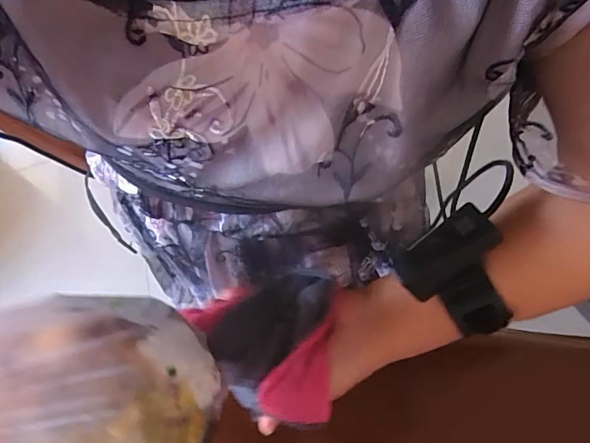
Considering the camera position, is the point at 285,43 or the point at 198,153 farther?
the point at 198,153

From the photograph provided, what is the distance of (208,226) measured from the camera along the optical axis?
35.5 cm

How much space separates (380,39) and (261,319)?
0.842 feet

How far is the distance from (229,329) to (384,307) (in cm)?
12.8

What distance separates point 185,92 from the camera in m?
0.198

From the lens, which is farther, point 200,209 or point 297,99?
point 200,209

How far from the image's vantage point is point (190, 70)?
197 mm

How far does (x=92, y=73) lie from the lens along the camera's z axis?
0.195 m

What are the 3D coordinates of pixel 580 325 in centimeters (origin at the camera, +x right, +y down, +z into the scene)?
(49.6, 18.1, 79.6)

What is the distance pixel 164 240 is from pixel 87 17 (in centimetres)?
26.5

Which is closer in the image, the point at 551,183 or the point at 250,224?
the point at 551,183

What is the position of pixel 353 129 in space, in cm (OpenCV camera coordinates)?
(2.6, -4.1, 20.3)

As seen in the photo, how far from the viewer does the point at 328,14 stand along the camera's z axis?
0.165 m

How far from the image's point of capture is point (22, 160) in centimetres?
189.3

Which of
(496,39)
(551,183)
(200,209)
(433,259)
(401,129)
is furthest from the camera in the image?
(200,209)

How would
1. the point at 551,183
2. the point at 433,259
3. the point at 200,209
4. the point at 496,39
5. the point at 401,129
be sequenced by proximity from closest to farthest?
the point at 496,39 → the point at 401,129 → the point at 551,183 → the point at 433,259 → the point at 200,209

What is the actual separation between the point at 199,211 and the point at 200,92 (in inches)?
6.28

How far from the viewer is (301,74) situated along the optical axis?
0.589 ft

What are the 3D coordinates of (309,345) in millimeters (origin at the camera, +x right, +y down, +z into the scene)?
(10, 91, 337)

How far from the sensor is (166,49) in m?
0.197

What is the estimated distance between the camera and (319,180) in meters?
0.223

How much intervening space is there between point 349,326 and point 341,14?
244mm

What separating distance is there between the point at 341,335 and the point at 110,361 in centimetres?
18.6
